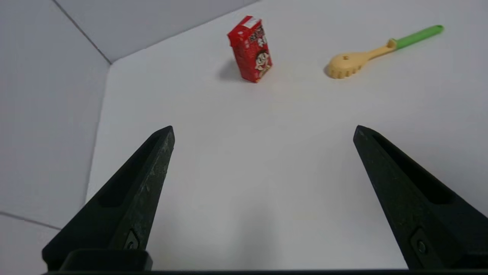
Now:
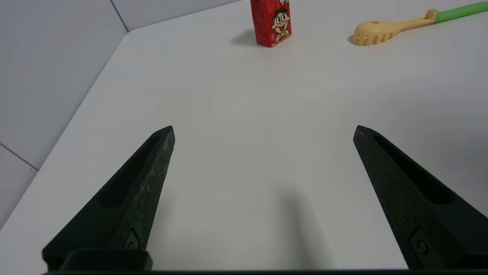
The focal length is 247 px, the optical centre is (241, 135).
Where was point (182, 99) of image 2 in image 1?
[185, 148]
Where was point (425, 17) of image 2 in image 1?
[387, 46]
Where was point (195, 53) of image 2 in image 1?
[185, 91]
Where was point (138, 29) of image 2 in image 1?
[119, 60]
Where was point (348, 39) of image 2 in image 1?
[324, 70]
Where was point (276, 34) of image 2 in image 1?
[259, 72]
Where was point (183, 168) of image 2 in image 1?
[205, 222]
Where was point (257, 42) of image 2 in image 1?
[242, 77]
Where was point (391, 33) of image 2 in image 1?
[360, 65]
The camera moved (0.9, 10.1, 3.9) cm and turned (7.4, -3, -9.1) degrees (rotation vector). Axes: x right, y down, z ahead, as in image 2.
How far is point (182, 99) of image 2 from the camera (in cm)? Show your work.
Match in image 1: (185, 148)
Lens distortion: small
Without the rotation = (185, 148) rotated by (-7.4, 3, 9.1) degrees = (194, 172)
Disparity in y = 172 - 99 = 73 px
Pixels from centre = 172 - 135 = 37 px
Depth = (focal length * move down - pixels from centre * move ahead) / disparity = (247 * 10.1 - 37 * 3.9) / 73 = (2494.7 - 144.3) / 73 = 2350.4 / 73 = 32.2 cm
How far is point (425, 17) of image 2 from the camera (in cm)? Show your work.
Match in image 1: (387, 46)
Lens distortion: small
Without the rotation = (387, 46) rotated by (-7.4, 3, 9.1) degrees = (410, 103)
Disparity in y = 103 - 17 = 86 px
Pixels from centre = 103 - 135 = -32 px
Depth = (focal length * move down - pixels from centre * move ahead) / disparity = (247 * 10.1 - (-32) * 3.9) / 86 = (2494.7 - (-124.8)) / 86 = 2619.5 / 86 = 30.5 cm
